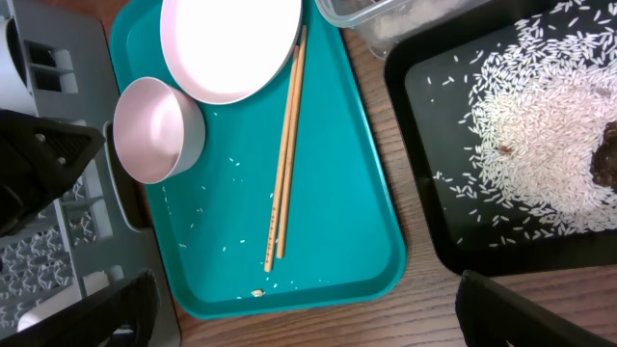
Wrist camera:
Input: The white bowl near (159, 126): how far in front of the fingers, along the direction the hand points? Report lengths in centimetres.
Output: 31.0
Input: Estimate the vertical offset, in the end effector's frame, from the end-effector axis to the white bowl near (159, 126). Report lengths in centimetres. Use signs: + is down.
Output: 4.1
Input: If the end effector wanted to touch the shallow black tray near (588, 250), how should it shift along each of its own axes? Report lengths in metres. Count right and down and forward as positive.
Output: [0.202, 0.072, 0.109]
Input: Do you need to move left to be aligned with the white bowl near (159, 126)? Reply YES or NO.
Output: YES
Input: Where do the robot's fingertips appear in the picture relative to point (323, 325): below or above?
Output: above
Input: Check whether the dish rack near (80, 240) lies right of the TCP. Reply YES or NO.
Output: NO
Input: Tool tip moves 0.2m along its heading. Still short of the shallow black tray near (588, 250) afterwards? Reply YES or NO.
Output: NO
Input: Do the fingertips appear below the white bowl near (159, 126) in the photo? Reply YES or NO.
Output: YES
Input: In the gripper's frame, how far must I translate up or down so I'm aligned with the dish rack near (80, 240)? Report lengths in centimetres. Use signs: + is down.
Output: 14.7
